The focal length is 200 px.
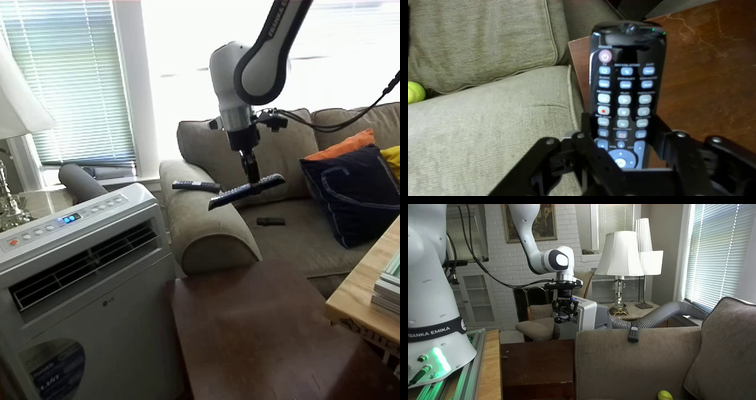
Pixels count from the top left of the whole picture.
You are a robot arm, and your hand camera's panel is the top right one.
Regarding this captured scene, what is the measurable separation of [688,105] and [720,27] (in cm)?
18.2

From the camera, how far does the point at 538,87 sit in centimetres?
39.7

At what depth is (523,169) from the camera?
0.311ft

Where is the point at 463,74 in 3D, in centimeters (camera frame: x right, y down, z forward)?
(-33.7, -7.0, 56.0)

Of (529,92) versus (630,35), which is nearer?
(630,35)

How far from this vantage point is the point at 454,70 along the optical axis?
0.554 m

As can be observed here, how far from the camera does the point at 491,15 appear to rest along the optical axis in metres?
0.527

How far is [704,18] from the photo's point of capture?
42.9 centimetres

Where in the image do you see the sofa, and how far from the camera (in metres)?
[490,125], 0.328 metres

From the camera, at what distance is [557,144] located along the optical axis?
0.117 metres

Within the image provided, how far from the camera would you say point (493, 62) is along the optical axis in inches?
21.84

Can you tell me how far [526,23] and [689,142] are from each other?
1.725 ft

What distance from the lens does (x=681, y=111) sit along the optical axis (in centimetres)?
45.5

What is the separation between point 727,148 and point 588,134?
0.257 ft

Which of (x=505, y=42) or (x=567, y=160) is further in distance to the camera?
(x=505, y=42)

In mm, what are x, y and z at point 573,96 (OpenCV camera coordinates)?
(-20, -6, 409)

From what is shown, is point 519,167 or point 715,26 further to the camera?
point 715,26

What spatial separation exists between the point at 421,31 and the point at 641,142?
0.634m
